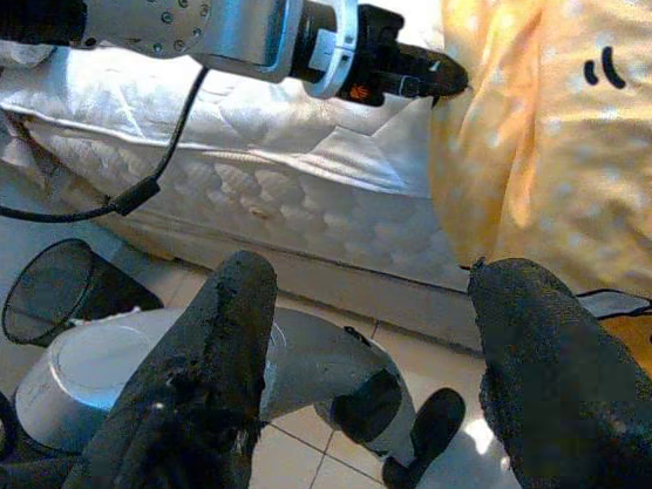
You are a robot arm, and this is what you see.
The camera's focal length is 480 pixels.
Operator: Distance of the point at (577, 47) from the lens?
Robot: Approximately 267mm
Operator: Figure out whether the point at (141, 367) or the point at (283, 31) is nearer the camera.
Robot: The point at (141, 367)
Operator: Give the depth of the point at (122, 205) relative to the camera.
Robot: Approximately 302mm
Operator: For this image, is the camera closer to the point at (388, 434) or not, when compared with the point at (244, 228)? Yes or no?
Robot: Yes
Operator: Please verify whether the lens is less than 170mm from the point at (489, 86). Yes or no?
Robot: No
